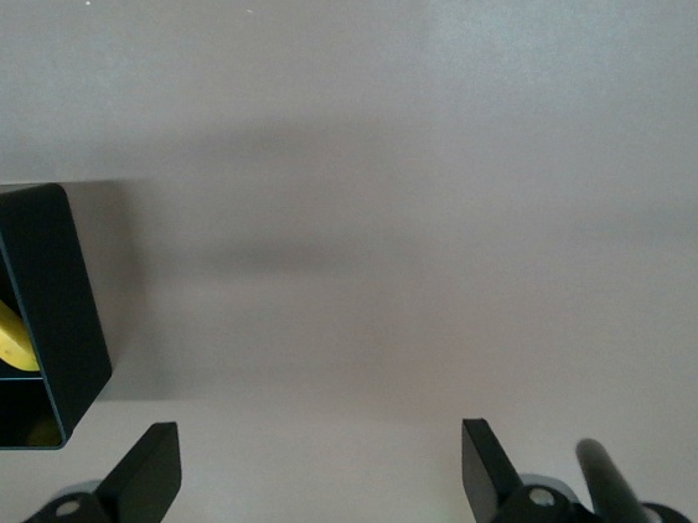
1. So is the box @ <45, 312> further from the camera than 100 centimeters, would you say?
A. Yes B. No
B
